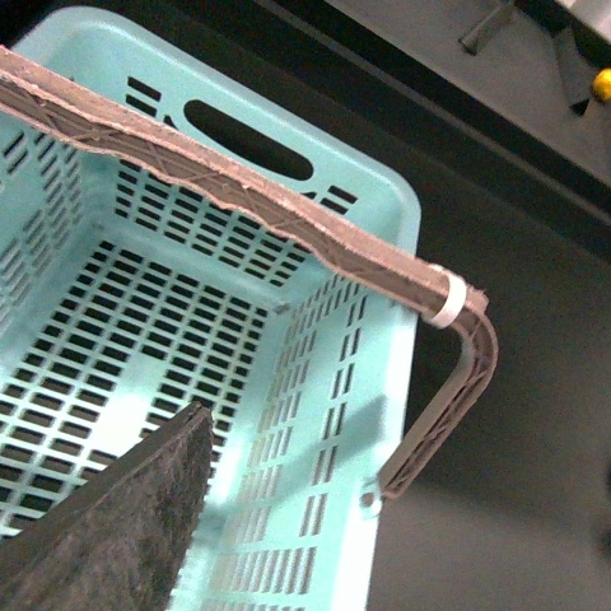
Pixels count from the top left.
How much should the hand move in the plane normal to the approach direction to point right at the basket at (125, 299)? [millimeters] left: 226 millimetres, down: 147 millimetres
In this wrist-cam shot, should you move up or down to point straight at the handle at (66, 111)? up
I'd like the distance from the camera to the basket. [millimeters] 452 millimetres
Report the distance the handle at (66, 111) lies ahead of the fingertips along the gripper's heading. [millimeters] 103 millimetres
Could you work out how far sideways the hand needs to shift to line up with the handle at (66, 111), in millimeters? left: 110 millimetres
